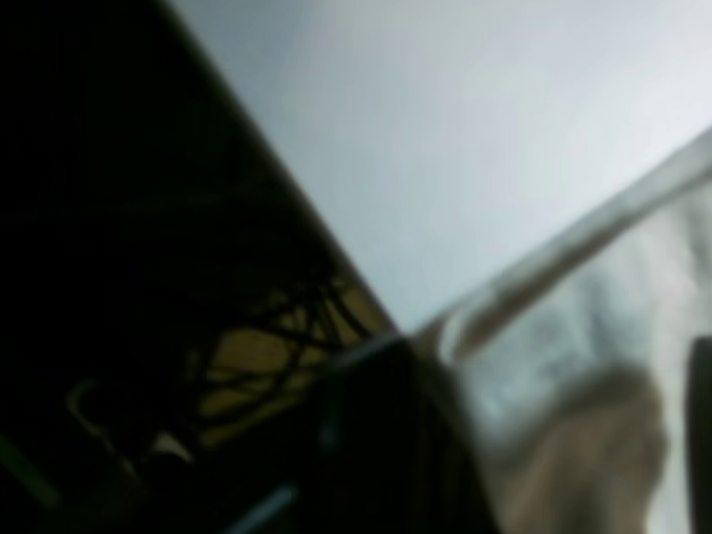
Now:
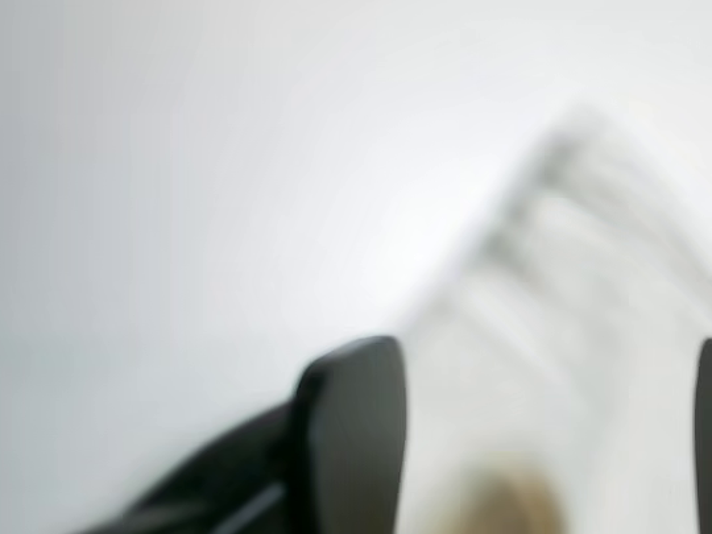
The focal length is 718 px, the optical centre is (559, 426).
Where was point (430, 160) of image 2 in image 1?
out of view
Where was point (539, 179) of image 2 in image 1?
out of view
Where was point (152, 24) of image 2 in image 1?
out of view
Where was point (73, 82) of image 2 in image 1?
out of view
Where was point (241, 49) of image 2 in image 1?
out of view
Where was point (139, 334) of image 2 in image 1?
out of view
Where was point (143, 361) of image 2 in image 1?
out of view
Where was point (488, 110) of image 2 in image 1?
out of view
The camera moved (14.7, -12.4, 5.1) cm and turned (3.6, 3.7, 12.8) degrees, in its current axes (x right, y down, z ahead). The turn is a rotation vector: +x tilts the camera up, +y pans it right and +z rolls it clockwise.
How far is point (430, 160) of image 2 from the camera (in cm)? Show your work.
In image 1: out of view, so can't triangulate
Estimated depth ≈ 16.0 cm
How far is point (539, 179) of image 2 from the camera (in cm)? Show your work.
In image 1: out of view, so can't triangulate
Estimated depth ≈ 17.0 cm
